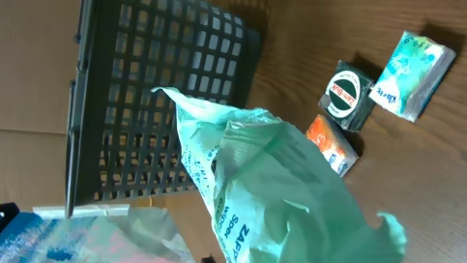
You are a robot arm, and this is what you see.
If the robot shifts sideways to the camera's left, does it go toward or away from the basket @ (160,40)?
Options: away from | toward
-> toward
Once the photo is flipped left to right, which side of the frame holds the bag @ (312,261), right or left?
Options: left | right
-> left
